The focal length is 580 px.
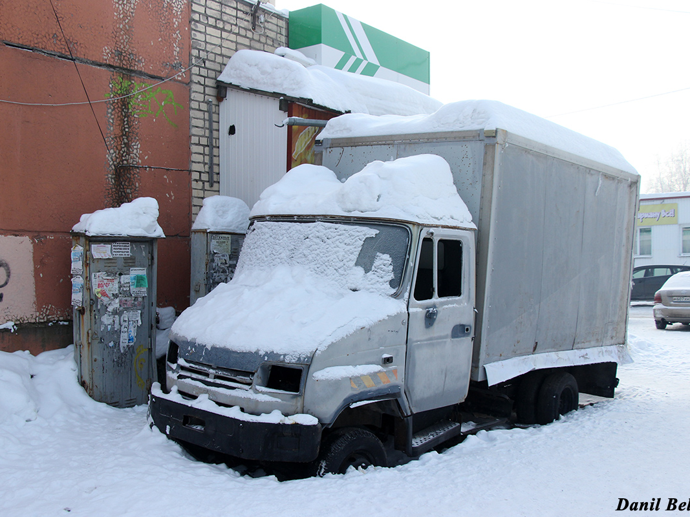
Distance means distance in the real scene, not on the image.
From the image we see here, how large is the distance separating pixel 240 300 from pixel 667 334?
13306mm

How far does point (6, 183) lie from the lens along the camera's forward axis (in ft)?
21.8

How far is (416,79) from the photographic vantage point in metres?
14.9

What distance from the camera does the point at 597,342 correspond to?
7.37m

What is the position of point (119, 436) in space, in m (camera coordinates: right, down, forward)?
(-2.07, 1.64, 5.30)

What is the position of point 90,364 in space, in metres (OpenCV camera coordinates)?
(-2.74, 1.15, 6.23)

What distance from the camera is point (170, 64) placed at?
8582mm

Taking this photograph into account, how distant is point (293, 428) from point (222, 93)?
675cm

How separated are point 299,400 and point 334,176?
276cm

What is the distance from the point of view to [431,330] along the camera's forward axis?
4.90 metres

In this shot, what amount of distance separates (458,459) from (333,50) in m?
8.95

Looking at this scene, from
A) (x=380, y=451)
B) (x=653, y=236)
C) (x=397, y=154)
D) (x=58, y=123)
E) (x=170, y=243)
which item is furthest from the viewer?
(x=653, y=236)

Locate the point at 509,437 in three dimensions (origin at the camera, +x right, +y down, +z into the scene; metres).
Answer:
(1.62, 1.77, 5.68)

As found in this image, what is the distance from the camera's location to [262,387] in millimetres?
4051

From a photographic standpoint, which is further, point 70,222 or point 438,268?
point 70,222

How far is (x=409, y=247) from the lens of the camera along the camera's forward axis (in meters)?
4.76

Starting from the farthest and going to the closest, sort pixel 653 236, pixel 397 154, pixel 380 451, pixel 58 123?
pixel 653 236 > pixel 58 123 > pixel 397 154 > pixel 380 451

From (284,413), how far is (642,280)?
23361 millimetres

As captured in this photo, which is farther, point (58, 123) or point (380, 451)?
point (58, 123)

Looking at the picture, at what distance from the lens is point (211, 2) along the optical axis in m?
9.36

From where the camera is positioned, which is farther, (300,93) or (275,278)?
(300,93)

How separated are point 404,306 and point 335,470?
1.36m

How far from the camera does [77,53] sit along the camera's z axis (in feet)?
24.2
